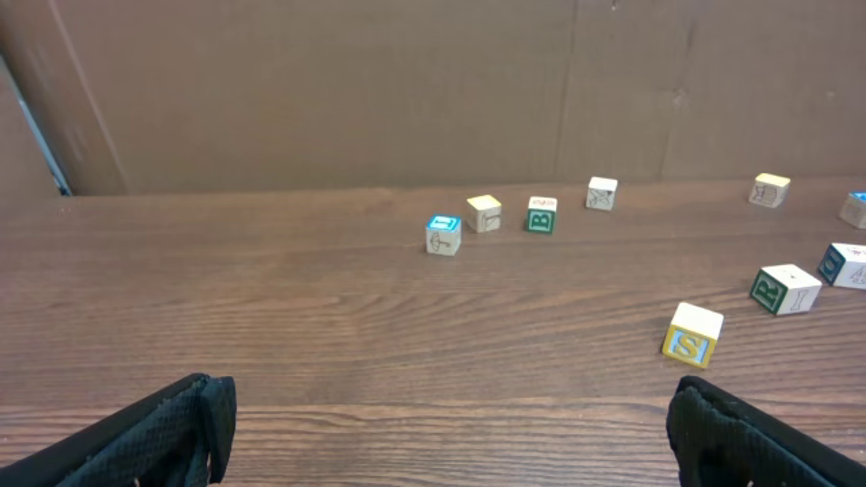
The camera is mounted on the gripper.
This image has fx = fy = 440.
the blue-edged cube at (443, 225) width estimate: 3.5 cm
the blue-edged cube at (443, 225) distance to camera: 45.3 cm
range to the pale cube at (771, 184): 52.1 cm
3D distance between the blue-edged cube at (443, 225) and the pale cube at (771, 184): 40.4 cm
